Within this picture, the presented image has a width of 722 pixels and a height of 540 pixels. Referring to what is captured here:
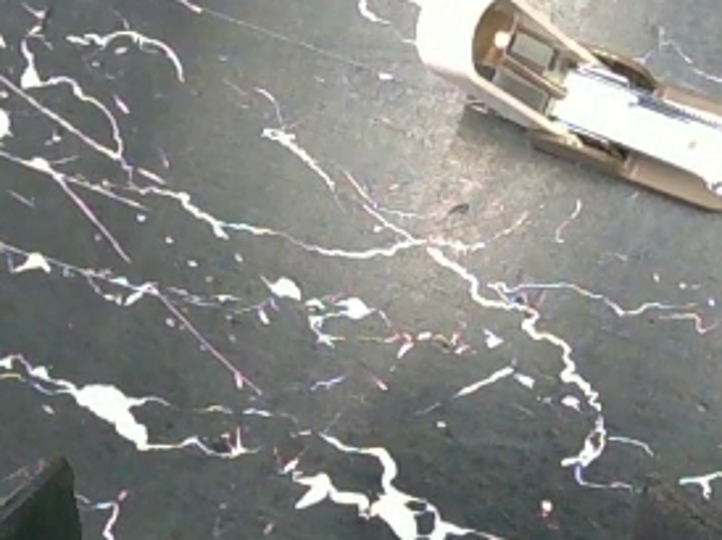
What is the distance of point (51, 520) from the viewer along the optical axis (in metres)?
0.14

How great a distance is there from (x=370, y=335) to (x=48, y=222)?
4.31 inches

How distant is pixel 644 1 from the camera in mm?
298

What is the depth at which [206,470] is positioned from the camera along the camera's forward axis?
1.051 feet

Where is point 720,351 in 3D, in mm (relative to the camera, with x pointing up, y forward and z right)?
(-24, 293, 102)

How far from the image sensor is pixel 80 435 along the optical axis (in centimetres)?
32.8

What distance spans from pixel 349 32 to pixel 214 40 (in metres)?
0.04

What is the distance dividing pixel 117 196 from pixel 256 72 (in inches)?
2.29

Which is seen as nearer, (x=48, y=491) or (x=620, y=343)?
(x=48, y=491)

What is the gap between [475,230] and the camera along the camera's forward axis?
306 mm

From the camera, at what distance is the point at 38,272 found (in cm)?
33.1

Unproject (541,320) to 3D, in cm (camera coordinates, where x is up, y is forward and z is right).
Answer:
(-1.5, 30.2, 5.3)

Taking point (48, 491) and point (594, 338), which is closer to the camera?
point (48, 491)

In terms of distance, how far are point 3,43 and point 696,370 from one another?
0.23m

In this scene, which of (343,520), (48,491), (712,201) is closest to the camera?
(48,491)

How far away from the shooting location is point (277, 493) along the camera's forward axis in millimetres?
316

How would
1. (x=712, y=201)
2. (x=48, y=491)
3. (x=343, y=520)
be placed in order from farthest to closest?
(x=343, y=520) → (x=712, y=201) → (x=48, y=491)

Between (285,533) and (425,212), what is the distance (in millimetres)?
107

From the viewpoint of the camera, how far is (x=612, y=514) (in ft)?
0.98

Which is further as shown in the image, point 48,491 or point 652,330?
point 652,330

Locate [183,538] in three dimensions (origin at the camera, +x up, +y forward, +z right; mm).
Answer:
(-85, 321, -56)

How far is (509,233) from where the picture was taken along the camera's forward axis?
304 millimetres

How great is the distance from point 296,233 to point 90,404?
8.6cm
